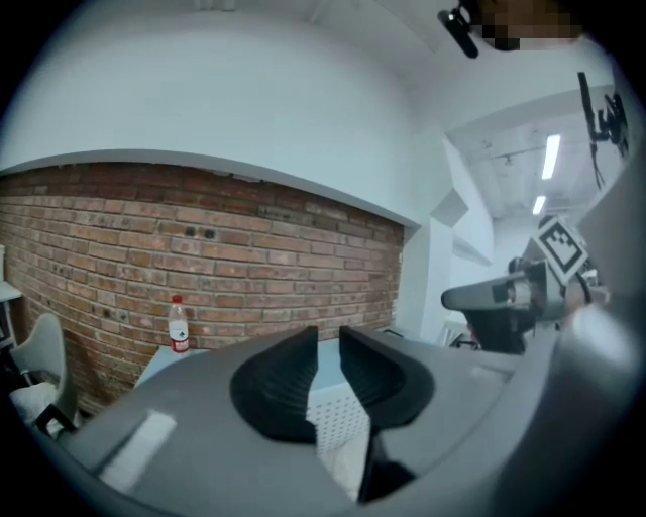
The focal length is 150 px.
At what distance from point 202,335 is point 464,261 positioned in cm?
291.3

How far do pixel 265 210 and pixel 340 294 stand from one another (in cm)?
50.6

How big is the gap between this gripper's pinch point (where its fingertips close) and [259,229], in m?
0.529

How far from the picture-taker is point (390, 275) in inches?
35.40

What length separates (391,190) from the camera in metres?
0.710

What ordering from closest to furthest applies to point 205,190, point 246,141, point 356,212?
point 246,141 < point 205,190 < point 356,212

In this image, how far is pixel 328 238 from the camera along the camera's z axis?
0.693 metres

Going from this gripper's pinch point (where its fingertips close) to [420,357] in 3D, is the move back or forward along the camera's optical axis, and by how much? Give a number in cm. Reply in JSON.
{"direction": "back", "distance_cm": 5.7}

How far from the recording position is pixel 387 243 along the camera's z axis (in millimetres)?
886

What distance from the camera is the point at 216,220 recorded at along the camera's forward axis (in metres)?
0.476

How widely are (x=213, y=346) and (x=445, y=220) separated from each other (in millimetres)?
1480

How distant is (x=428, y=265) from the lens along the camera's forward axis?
797mm

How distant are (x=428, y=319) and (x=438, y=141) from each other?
1152 mm

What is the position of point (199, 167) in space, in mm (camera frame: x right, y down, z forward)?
(-428, -293, 394)

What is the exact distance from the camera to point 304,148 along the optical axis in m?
0.488

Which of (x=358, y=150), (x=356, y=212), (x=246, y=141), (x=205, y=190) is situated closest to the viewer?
(x=246, y=141)

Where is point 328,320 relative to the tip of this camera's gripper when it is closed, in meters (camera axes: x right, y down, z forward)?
(0.012, 0.273, 0.582)

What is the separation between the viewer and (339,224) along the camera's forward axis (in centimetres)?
72.1

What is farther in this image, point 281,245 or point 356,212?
point 356,212

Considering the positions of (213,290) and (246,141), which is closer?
(246,141)

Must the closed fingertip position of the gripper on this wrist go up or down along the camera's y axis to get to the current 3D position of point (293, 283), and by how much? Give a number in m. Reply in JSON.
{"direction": "down", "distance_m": 0.074}

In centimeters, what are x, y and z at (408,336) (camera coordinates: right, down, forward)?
(47.8, 48.1, 73.9)

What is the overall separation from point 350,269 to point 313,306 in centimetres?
26.0

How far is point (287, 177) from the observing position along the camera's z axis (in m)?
0.485

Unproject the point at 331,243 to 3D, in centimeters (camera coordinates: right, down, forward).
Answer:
(3.3, -4.0, 70.2)

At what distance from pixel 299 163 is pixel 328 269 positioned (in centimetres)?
45.4

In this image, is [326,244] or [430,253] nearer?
[326,244]
